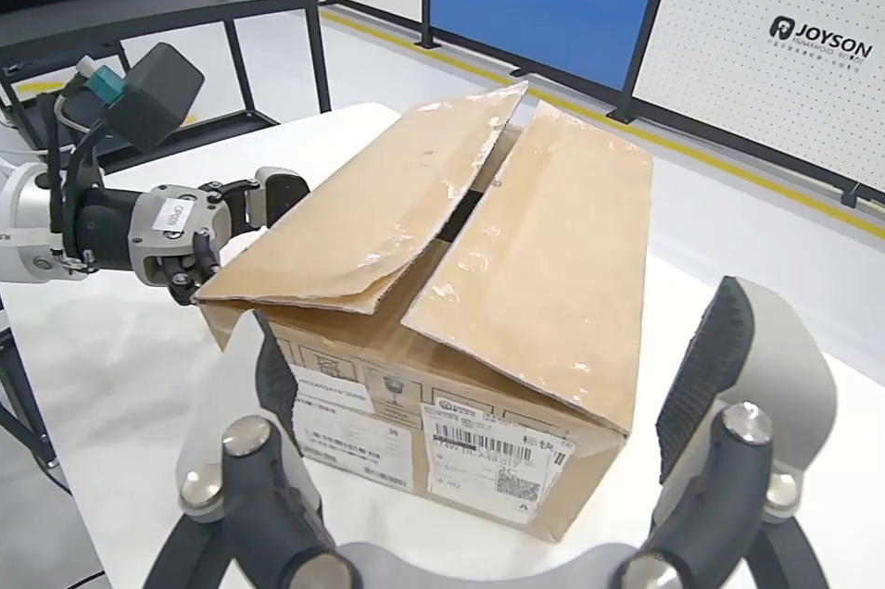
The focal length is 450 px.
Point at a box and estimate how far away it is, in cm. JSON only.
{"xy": [452, 296], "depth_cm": 23.0}
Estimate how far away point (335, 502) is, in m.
0.322
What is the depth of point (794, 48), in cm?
191.4
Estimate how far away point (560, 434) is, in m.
0.230
